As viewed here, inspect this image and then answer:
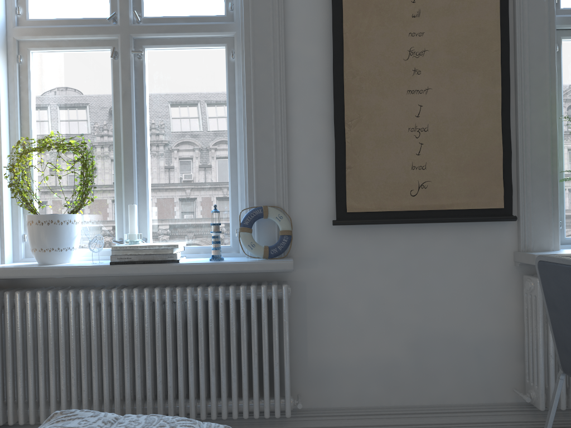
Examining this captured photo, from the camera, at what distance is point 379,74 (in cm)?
211

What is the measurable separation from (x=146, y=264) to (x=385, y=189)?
1042 millimetres

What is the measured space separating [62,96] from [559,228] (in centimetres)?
230

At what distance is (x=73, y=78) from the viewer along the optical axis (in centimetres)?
226

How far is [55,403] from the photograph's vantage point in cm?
201

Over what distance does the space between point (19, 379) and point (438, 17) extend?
90.3 inches

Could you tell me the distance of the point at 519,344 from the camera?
7.10 feet

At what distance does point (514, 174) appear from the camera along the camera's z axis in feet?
7.08

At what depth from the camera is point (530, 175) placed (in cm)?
214

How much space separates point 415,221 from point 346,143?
44cm

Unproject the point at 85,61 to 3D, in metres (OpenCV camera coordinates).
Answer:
(-0.92, -0.74, 2.26)

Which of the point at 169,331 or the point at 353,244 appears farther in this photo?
the point at 353,244

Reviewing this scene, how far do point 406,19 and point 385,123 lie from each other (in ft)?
1.48

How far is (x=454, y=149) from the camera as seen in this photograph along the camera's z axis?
2.12 metres

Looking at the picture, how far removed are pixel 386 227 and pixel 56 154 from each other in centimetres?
153

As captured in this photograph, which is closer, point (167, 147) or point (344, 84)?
point (344, 84)

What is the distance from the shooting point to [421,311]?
2158mm

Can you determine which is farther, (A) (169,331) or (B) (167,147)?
(B) (167,147)

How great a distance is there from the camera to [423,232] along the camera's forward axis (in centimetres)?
216

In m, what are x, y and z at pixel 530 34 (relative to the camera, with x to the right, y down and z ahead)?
(1.05, -0.81, 2.13)

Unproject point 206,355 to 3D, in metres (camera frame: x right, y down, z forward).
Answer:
(-0.33, 0.55, 2.05)
